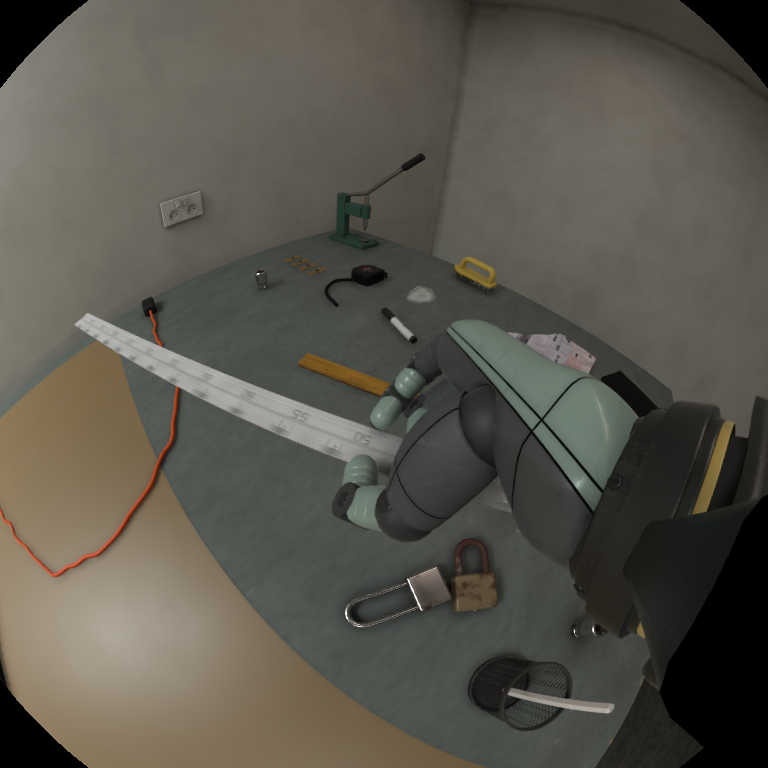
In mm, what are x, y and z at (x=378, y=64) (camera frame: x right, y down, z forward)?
(-25, -1468, 759)

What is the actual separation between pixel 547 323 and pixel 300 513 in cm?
82.5

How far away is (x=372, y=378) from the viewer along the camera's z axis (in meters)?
0.536

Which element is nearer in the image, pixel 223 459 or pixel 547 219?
pixel 223 459

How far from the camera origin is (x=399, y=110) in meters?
1.035

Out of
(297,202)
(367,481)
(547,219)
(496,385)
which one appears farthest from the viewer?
(547,219)

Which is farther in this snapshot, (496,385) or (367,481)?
(367,481)

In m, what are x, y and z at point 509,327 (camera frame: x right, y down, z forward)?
(0.339, -0.153, 0.730)

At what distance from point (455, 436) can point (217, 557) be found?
1.235 ft

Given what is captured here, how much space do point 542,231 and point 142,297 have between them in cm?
206.1

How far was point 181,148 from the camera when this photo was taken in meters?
0.539

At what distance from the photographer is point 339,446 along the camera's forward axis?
0.195m

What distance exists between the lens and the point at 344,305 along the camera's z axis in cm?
72.0

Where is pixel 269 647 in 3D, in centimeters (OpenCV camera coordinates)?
(-13.3, 30.6, 22.2)

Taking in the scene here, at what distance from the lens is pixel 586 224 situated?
4.084ft

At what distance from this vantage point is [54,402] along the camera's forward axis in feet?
1.275

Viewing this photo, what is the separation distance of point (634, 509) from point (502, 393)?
53 mm

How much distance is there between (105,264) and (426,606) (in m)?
1.148

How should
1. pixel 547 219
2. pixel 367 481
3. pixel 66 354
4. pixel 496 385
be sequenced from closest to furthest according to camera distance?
pixel 496 385
pixel 367 481
pixel 66 354
pixel 547 219

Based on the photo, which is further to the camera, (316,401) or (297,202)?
(297,202)

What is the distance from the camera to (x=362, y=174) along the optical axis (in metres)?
1.172

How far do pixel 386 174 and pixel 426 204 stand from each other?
49.6 cm

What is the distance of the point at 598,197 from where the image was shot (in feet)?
3.611
